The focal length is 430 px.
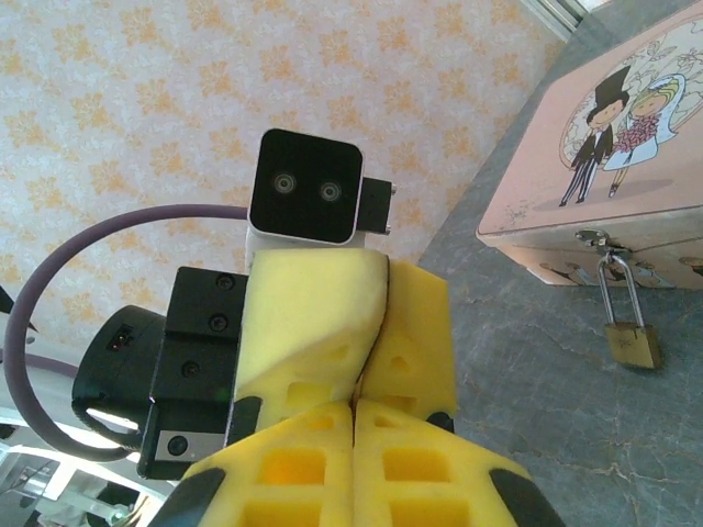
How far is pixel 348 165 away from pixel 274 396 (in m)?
0.107

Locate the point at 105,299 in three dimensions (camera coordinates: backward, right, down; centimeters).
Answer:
(-68.3, -40.1, 6.3)

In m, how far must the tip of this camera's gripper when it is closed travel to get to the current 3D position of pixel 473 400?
0.336

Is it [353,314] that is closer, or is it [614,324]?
[353,314]

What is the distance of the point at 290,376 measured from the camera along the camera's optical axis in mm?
85

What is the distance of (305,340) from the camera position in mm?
81

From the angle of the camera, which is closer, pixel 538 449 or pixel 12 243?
pixel 538 449

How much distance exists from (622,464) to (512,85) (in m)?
0.625

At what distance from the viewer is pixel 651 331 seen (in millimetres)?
266

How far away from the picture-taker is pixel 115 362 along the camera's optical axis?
195mm

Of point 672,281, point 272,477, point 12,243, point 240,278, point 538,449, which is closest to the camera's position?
point 272,477

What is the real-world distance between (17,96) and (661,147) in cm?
77.1

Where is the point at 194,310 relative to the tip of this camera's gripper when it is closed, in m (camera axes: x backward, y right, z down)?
(-0.050, -0.054, -0.018)

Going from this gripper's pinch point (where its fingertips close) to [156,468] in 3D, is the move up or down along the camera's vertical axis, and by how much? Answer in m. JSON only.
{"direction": "down", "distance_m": 0.029}

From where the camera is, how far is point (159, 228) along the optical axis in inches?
26.42

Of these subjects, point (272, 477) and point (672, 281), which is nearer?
point (272, 477)

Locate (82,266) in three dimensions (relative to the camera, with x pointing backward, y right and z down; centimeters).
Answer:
(-66.7, -42.7, 1.0)

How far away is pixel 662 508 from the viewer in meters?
0.226

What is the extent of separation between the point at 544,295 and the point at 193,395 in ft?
1.109

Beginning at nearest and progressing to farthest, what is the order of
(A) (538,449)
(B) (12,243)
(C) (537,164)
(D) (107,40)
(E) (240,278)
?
(E) (240,278), (A) (538,449), (C) (537,164), (D) (107,40), (B) (12,243)

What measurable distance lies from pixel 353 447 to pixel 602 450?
269 millimetres

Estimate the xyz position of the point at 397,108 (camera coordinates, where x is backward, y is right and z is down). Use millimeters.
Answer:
(-692, 66, -245)

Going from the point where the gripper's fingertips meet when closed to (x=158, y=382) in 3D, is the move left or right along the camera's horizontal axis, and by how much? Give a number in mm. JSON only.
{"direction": "left", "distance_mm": 63}

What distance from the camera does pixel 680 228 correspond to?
0.726 feet

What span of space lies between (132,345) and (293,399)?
144 mm

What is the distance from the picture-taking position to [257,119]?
663mm

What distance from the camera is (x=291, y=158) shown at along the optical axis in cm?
16.6
